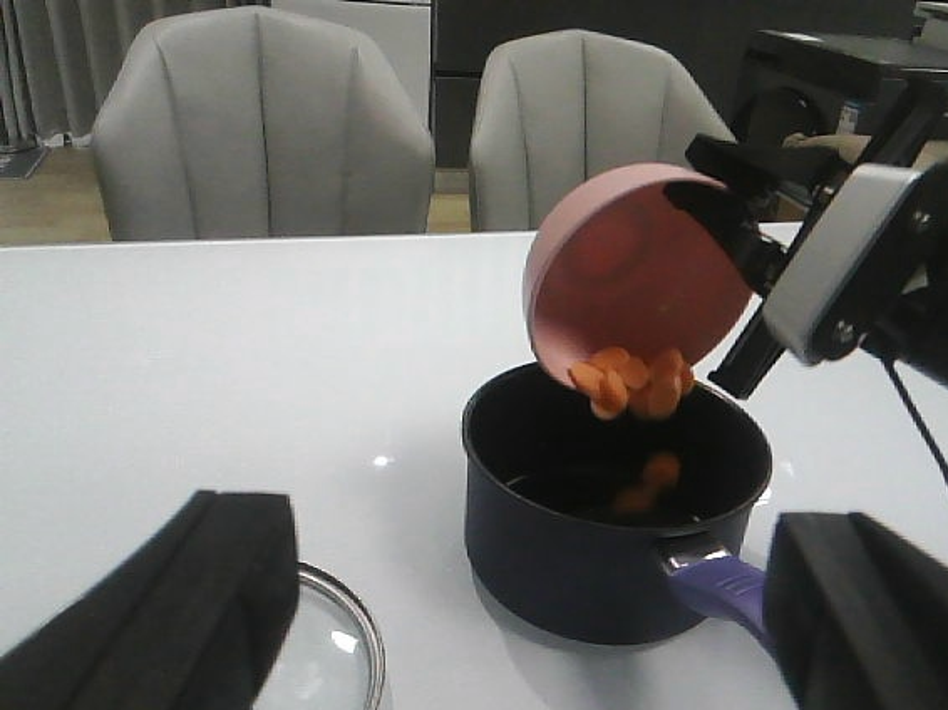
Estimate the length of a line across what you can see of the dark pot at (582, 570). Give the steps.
Physical size: about 14.3 cm
Edge pixels: (467, 490), (744, 526)
Size in pixels = sqrt((744 - 467)^2 + (526 - 490)^2) = 279 px
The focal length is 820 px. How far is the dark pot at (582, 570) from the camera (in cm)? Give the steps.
Depth = focal length * physical size / size in pixels = 820 * 14.3 / 279 = 42.0 cm
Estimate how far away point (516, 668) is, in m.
0.414
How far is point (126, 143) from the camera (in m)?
1.136
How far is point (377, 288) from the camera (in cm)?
80.3
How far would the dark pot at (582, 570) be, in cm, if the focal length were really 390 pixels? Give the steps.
Depth = focal length * physical size / size in pixels = 390 * 14.3 / 279 = 20.0 cm
